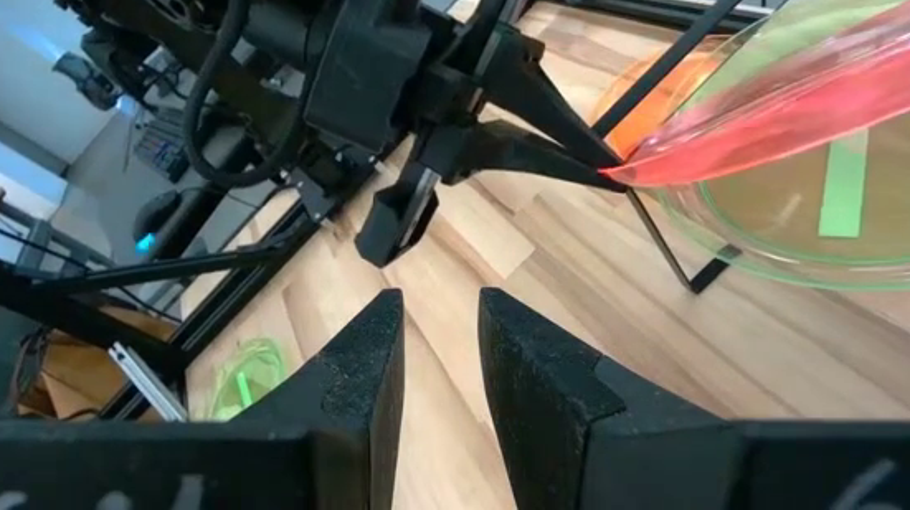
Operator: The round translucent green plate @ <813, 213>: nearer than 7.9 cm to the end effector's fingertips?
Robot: no
